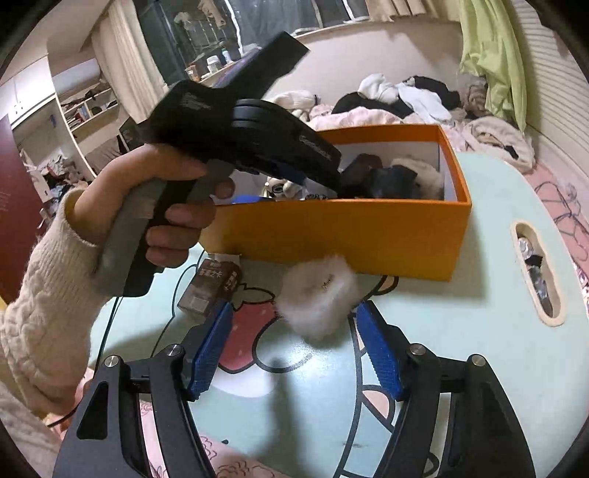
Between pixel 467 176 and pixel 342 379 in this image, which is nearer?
pixel 342 379

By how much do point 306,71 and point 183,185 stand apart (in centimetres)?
135.7

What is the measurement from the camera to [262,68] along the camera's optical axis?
0.102m

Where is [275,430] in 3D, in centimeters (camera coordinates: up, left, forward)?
(-11.0, 1.1, 10.1)

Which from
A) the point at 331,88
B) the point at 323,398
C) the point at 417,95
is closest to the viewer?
the point at 323,398

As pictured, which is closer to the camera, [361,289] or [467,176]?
[361,289]

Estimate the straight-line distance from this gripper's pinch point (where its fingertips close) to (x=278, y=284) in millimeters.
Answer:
57

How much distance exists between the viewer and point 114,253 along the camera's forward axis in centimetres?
9.9

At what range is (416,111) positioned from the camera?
29.35 inches

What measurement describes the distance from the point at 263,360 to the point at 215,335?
6.4 cm

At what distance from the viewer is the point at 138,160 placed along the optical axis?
89mm

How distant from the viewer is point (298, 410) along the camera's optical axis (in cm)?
10.9

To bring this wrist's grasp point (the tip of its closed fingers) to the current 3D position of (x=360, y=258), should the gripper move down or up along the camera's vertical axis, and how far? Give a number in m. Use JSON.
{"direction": "up", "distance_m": 0.029}

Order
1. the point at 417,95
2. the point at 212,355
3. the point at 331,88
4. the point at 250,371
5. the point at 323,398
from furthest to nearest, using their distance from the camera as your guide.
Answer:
the point at 331,88
the point at 417,95
the point at 250,371
the point at 323,398
the point at 212,355

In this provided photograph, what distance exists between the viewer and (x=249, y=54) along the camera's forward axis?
0.318 ft

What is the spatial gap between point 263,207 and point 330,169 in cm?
4.8

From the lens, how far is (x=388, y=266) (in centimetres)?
14.6

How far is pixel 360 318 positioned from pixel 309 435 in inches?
2.98

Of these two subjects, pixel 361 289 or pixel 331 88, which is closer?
pixel 361 289

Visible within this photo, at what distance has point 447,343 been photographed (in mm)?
105

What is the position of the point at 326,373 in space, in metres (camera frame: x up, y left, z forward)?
(-0.077, -0.020, 0.122)

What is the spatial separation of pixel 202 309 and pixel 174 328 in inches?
2.35

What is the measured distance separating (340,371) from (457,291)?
0.097m

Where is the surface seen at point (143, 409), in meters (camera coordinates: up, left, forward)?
(-0.139, 0.129, 0.122)

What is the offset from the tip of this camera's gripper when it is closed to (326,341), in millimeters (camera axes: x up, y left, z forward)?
(-25, -20, 9)

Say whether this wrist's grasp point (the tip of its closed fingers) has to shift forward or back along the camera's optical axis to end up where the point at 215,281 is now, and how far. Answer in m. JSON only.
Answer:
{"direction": "forward", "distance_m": 0.048}

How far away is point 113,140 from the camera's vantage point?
154.4 cm
